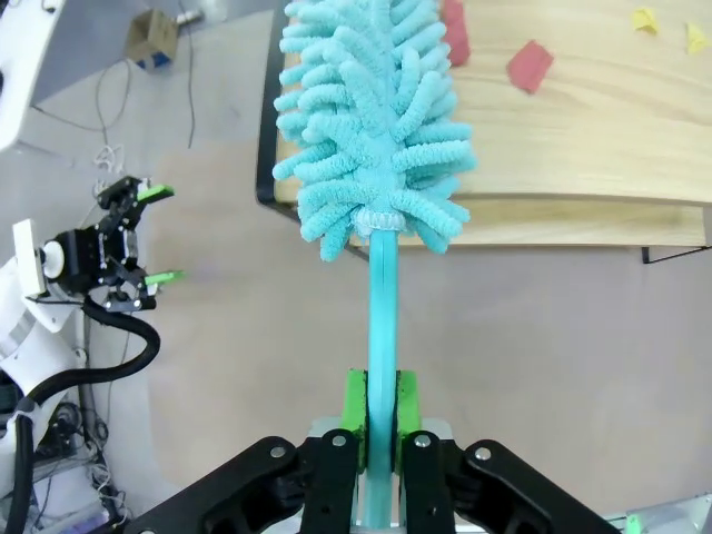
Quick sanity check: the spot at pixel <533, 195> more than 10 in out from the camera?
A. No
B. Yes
A
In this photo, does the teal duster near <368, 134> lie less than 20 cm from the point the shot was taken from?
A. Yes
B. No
A
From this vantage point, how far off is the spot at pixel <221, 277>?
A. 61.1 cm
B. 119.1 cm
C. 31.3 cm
A
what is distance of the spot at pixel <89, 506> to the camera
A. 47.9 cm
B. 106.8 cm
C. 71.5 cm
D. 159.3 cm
D
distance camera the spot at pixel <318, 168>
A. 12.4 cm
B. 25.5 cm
A
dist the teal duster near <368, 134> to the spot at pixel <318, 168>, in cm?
1.9 cm
